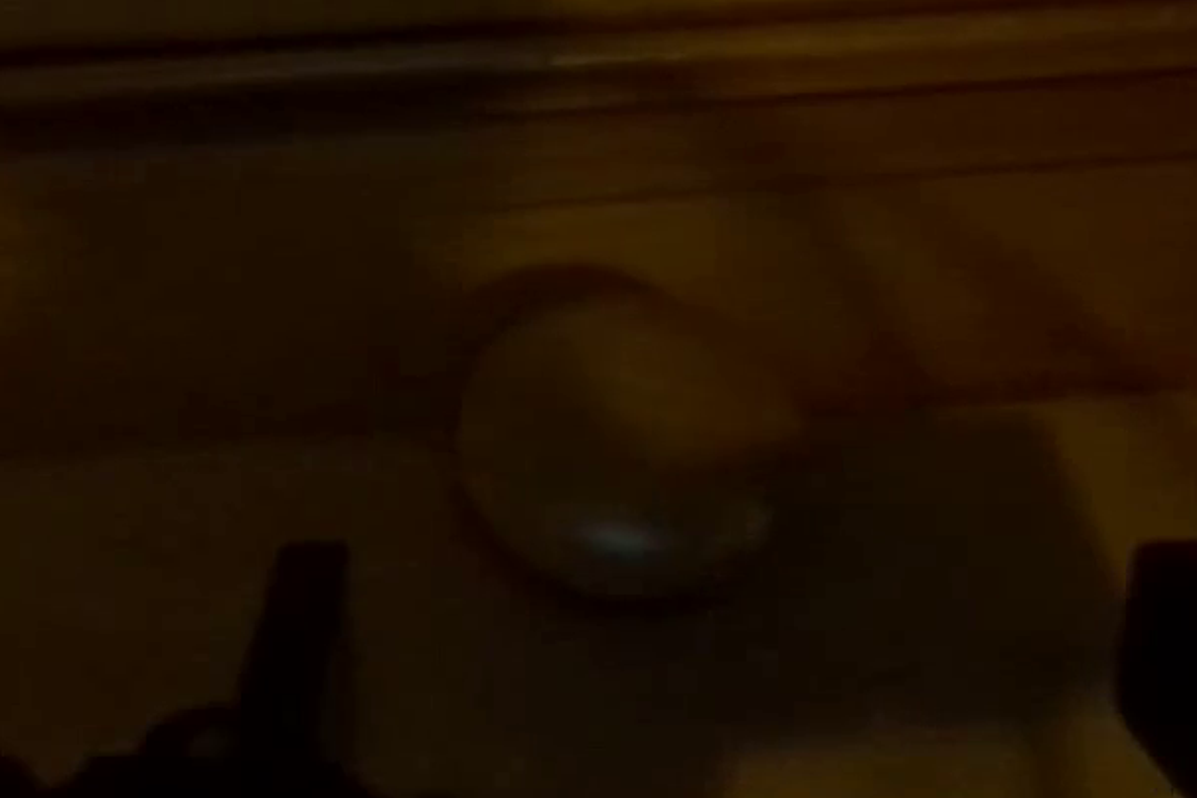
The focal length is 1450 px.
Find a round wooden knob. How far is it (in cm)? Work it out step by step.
Position in the image: (621, 441)
Edge pixels: (462, 394), (768, 494)
Size in the image = √((768 - 462)² + (494 - 394)²) = 322 px
Real size ≈ 4.2 cm
Depth = focal length · real size / size in the image = 1450 · 4.2 / 322 = 18.9 cm
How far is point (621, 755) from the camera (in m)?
0.176
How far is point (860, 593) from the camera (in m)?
0.189
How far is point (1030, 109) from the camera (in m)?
0.244
